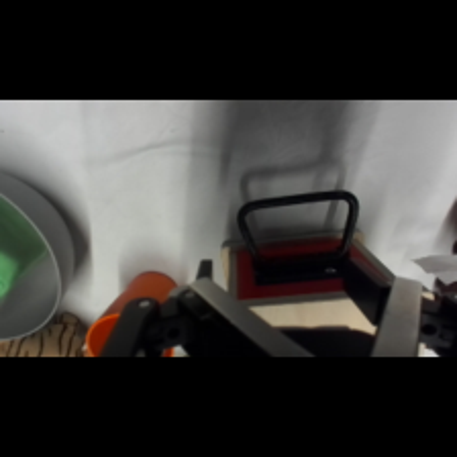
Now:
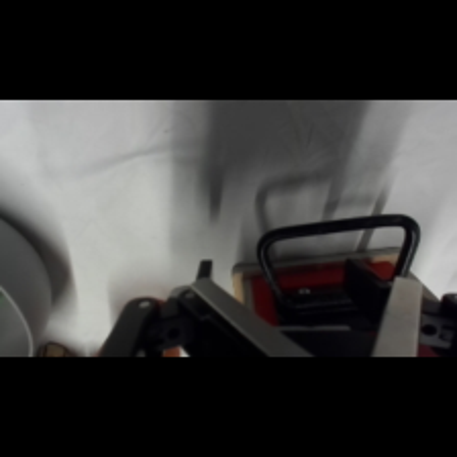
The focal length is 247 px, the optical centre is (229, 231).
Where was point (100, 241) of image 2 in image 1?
[116, 218]
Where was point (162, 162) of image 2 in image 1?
[168, 154]
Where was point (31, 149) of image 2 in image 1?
[71, 143]
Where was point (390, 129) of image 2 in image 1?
[339, 131]
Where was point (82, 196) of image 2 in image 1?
[105, 180]
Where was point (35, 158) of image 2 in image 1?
[73, 149]
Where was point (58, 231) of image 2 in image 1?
[84, 209]
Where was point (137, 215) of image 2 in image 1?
[147, 196]
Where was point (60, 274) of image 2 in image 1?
[81, 247]
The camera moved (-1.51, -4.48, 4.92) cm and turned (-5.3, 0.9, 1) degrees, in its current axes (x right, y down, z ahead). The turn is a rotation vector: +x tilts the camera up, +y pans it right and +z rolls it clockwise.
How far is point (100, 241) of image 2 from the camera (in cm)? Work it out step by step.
Match in image 1: (116, 218)
Lens distortion: small
Without the rotation = (116, 218) rotated by (5.3, -0.9, -1) degrees = (110, 197)
Parallax in y = 197 - 241 = -44 px
Pixels from centre = 197 - 231 = -34 px
Depth = (focal length × move down - pixels from centre × move ahead) / parallax = (247 × (-4.48) - (-34) × 4.92) / (-44) = (-1106.56 - (-167.28)) / (-44) = -939.28 / (-44) = 21.3 cm
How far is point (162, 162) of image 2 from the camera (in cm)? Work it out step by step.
Match in image 1: (168, 154)
Lens distortion: small
Without the rotation = (168, 154) rotated by (5.3, -0.9, -1) degrees = (160, 129)
Parallax in y = 129 - 162 = -33 px
Pixels from centre = 129 - 231 = -102 px
Depth = (focal length × move down - pixels from centre × move ahead) / parallax = (247 × (-4.48) - (-102) × 4.92) / (-33) = (-1106.56 - (-501.84)) / (-33) = -604.72 / (-33) = 18.3 cm
